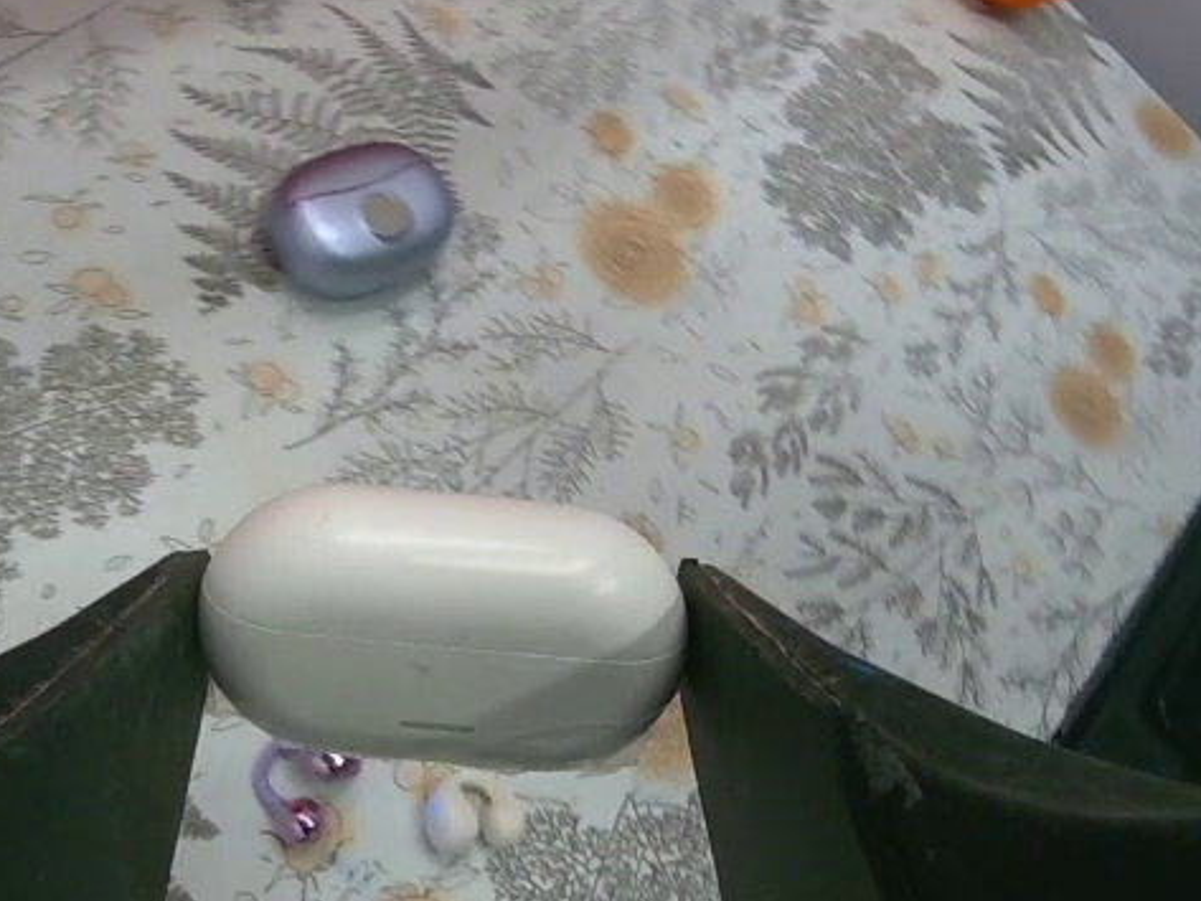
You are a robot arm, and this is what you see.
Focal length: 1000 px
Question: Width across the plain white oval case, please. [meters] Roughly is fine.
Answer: about 0.04 m

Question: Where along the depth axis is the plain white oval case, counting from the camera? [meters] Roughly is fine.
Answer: about 0.13 m

